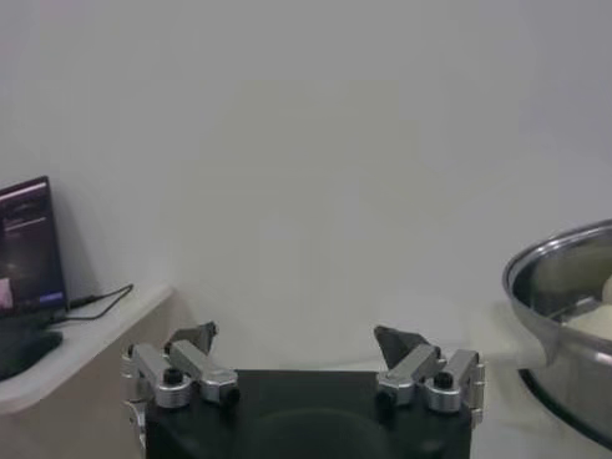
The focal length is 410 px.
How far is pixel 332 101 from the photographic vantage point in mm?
659

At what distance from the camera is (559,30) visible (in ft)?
1.951

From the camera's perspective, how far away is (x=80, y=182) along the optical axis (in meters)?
0.754

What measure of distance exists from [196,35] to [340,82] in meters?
0.258

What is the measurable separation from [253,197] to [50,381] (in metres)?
0.397

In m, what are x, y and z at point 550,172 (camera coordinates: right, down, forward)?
(0.360, -0.084, 0.626)

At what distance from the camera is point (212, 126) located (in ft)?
2.286

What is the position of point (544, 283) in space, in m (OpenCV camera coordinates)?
(0.230, 0.053, 0.410)

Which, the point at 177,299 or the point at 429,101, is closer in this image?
the point at 429,101

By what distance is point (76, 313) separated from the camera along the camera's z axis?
2.300 ft

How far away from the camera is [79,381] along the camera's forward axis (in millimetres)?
824

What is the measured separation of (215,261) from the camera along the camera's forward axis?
73.4 cm

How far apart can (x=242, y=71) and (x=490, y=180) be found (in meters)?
0.430

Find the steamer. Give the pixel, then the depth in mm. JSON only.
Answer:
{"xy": [610, 318], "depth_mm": 315}

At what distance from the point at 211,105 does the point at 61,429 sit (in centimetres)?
76.3

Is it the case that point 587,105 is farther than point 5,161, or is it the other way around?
point 5,161

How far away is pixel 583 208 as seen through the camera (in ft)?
2.055

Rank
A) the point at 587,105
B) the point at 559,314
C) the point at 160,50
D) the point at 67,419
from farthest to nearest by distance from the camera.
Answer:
1. the point at 67,419
2. the point at 160,50
3. the point at 587,105
4. the point at 559,314
